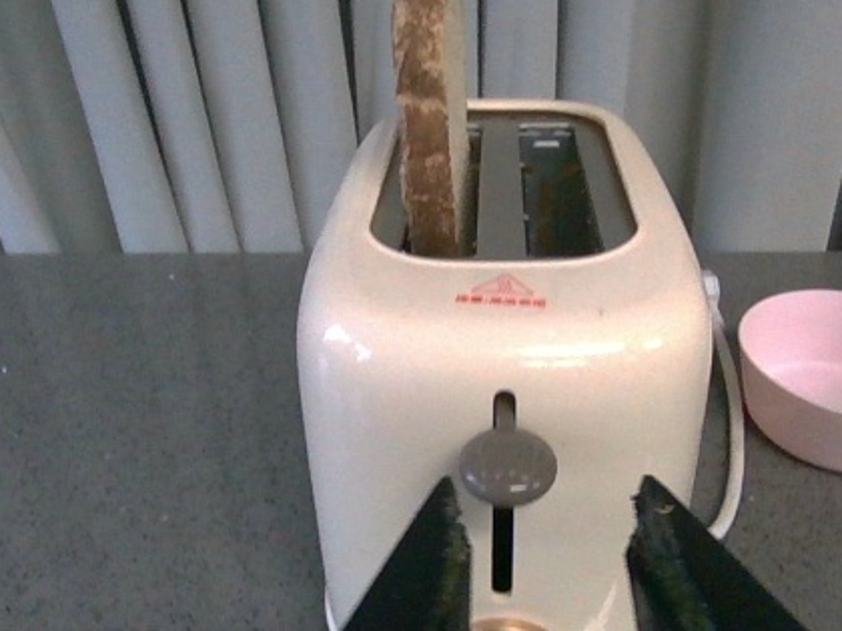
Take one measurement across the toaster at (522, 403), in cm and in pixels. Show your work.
True span ≈ 11.5 cm
Edges: (303, 403), (704, 403)
Apparent span = 704 - 303 = 401 px
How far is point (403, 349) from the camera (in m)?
0.210
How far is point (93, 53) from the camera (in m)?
0.518
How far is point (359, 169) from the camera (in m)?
0.306
